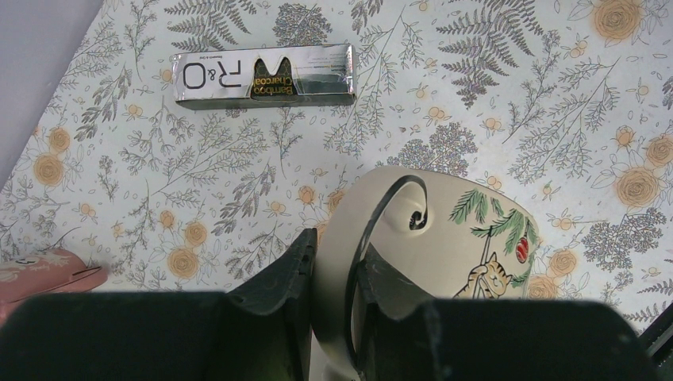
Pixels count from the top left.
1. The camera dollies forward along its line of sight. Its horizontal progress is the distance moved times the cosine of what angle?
around 82°
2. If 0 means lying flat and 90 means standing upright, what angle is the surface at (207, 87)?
around 1°
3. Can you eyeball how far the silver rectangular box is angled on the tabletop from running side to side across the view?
around 1°
